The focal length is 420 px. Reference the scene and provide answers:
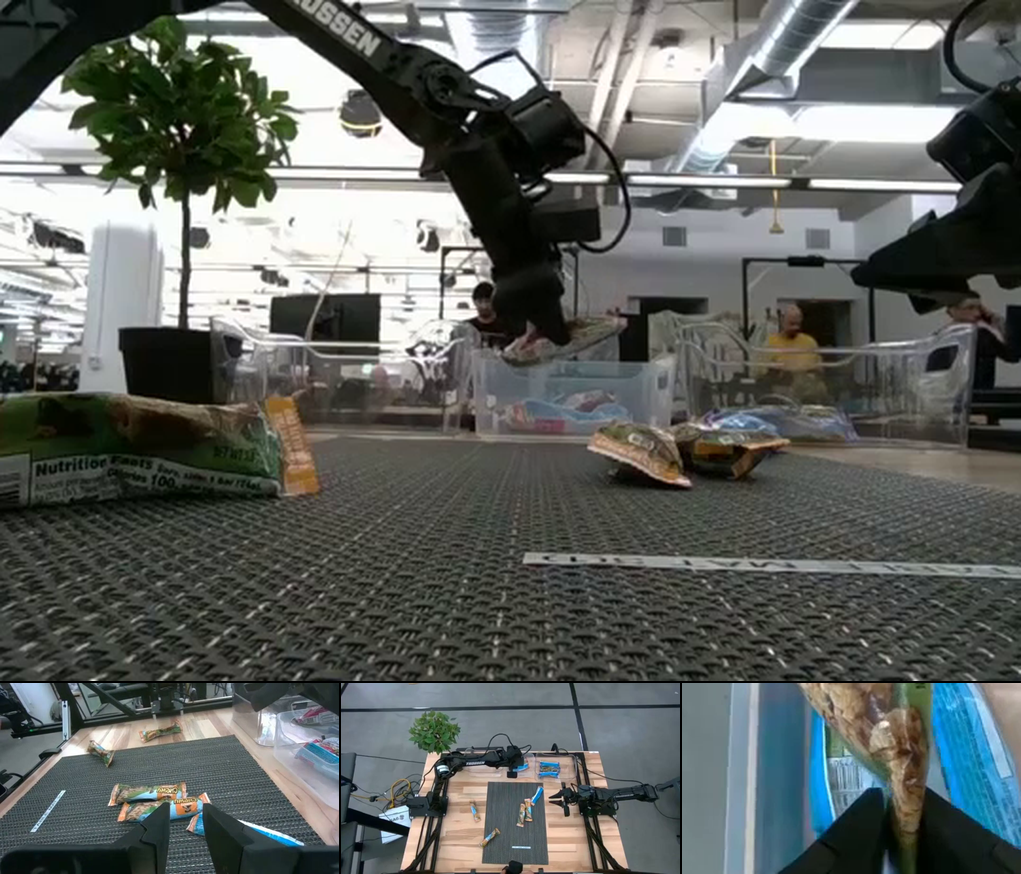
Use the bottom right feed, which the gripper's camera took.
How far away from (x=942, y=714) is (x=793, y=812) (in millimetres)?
85

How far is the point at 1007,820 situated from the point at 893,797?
3.41 inches

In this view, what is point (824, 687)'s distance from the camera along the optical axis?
0.093 m

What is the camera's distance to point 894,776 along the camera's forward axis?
0.288ft

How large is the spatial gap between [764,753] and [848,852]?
0.126 m

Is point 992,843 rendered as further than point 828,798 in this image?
No

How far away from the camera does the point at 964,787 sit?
168 millimetres

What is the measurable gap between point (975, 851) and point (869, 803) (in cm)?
2.9

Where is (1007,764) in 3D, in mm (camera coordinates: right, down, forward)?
(61, -5, 163)

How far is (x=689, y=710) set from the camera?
1612 millimetres

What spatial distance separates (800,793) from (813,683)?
11.7cm

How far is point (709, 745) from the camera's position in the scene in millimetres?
1546

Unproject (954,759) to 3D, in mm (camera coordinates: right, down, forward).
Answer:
(42, -8, 171)

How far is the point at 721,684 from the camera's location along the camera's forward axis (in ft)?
4.991

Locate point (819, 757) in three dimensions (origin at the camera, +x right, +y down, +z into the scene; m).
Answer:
(-0.014, -0.009, 0.182)

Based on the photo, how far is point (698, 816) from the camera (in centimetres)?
156.9

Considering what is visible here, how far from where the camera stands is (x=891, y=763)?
88 millimetres

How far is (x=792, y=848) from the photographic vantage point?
8.07 inches

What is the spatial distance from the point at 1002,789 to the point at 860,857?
0.109 metres
